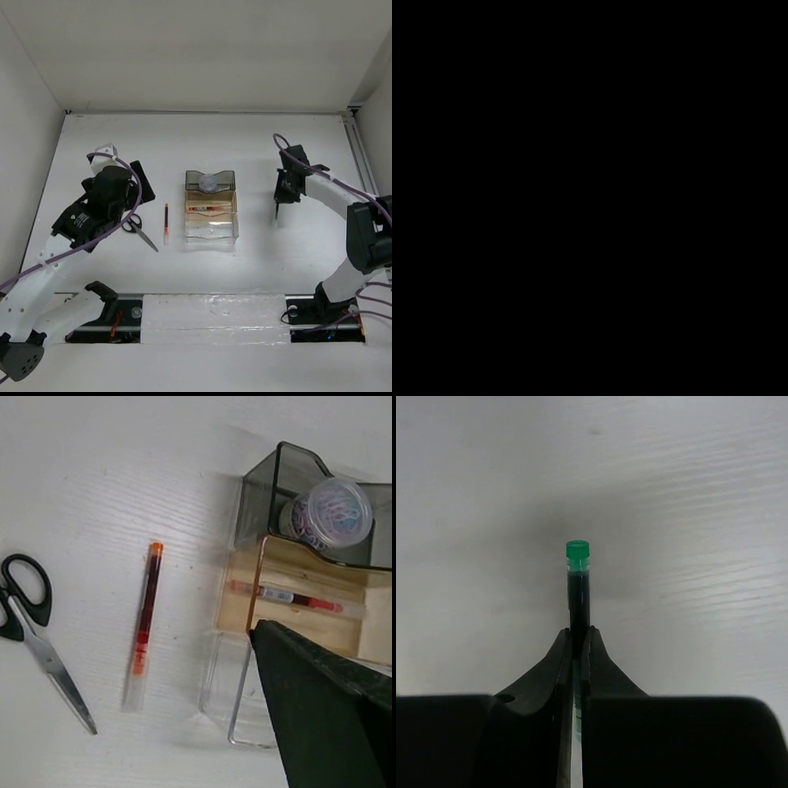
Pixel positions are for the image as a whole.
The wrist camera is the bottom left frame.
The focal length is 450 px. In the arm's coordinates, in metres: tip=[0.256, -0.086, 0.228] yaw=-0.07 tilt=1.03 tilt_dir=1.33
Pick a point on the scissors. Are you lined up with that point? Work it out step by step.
Scissors: at (35, 640)
Where the gripper would land if lowered straight down: (60, 632)
Offset right in the image ≈ -0.020 m
Offset up in the image ≈ -0.006 m
Image right, in the arm's axes = (cos(yaw), sin(yaw)) = (cos(-0.07), sin(-0.07)) = (0.998, -0.070)
Image up, in the arm's axes = (-sin(yaw), cos(yaw)) = (0.070, 0.998)
Move = offset right · image right + offset up · image up = -0.020 · (0.998, -0.070) + (-0.006) · (0.070, 0.998) = (-0.020, -0.005) m
Goal = tip + move = (0.256, -0.086) + (-0.020, -0.005) = (0.236, -0.091) m
Length of the move = √((-0.020)² + (-0.005)²) = 0.021 m
Lined up (within 0.02 m)? 0.021 ≥ 0.02, so no
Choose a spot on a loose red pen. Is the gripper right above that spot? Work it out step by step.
Loose red pen: at (141, 625)
Where the gripper would land if lowered straight down: (60, 632)
Offset right in the image ≈ 0.066 m
Offset up in the image ≈ 0.005 m
Image right, in the arm's axes = (cos(yaw), sin(yaw)) = (cos(-0.07), sin(-0.07)) = (0.998, -0.070)
Image up, in the arm's axes = (-sin(yaw), cos(yaw)) = (0.070, 0.998)
Move = offset right · image right + offset up · image up = 0.066 · (0.998, -0.070) + 0.005 · (0.070, 0.998) = (0.066, 0.000) m
Goal = tip + move = (0.256, -0.086) + (0.066, 0.000) = (0.322, -0.086) m
Length of the move = √(0.066² + 0.000²) = 0.066 m
Lined up (within 0.02 m)? 0.066 ≥ 0.02, so no
